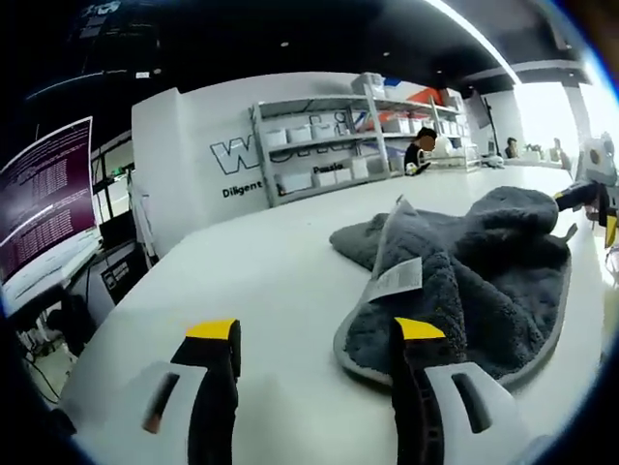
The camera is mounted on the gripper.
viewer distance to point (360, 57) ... 2.28 m
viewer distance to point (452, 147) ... 1.11 m
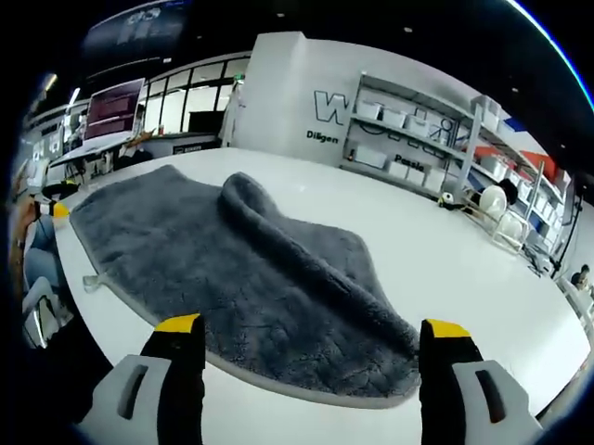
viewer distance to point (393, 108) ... 2.09 m
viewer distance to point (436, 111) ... 1.90 m
